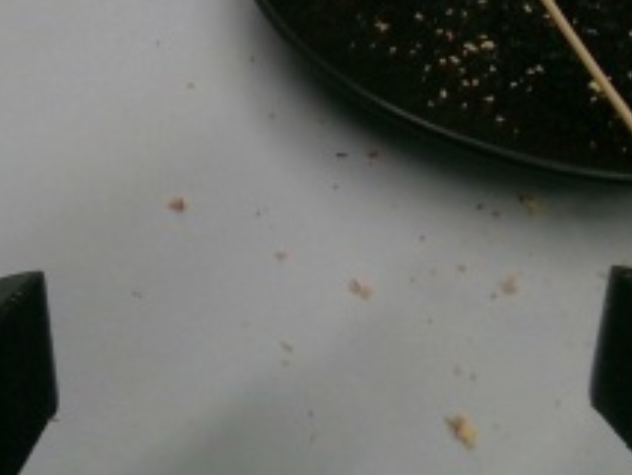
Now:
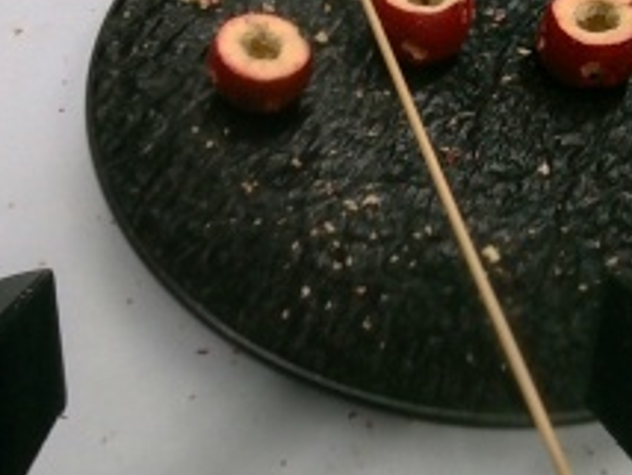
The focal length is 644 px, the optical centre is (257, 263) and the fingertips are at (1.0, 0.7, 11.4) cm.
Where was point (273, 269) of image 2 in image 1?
[412, 79]
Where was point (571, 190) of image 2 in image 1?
out of view
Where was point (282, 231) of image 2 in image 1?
[414, 58]
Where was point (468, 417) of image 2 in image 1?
[599, 175]
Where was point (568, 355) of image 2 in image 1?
out of view
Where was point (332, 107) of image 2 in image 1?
out of view
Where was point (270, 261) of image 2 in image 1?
[408, 73]
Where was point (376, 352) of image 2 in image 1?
[513, 135]
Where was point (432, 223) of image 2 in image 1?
[542, 64]
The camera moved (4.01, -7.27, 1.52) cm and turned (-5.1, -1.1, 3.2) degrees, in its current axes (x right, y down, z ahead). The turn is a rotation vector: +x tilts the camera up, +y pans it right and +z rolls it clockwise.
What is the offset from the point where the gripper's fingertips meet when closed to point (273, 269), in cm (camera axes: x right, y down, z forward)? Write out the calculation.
In image 1: (412, 79)
Lens distortion: small
Without the rotation = (412, 79) rotated by (5.1, 1.1, -3.2) degrees = (418, 5)
Parallax in y = 5 - 269 = -264 px
Pixels from centre = 5 - 263 = -258 px
Depth = (focal length × move down - pixels from centre × move ahead) / parallax = (644 × (-7.27) - (-258) × 1.52) / (-264) = (-4681.88 - (-392.16)) / (-264) = -4289.72 / (-264) = 16.2 cm
Right of the camera = (x - centre x) × depth / focal length = (273 - 257) × 16.2 / 644 = 0.4 cm
Down from the camera = (y - centre y) × depth / focal length = (269 - 263) × 16.2 / 644 = 0.2 cm
Offset = (right, down, depth) - fingertips = (0.4, 0.2, 16.2) - (1.0, 0.7, 11.4) = (-0.6, -0.5, 4.8) cm
Between the fingers? no
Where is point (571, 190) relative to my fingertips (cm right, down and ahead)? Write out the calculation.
In image 1: out of view, so can't triangulate
Depth ≈ 17.8 cm
Right of the camera = (x - centre x) × depth / focal length = (571 - 257) × 17.8 / 644 = 8.7 cm
Down from the camera = (y - centre y) × depth / focal length = (190 - 263) × 17.8 / 644 = -2.0 cm
Offset = (right, down, depth) - fingertips = (8.7, -2.0, 17.8) - (1.0, 0.7, 11.4) = (7.7, -2.7, 6.4) cm
Between the fingers? no
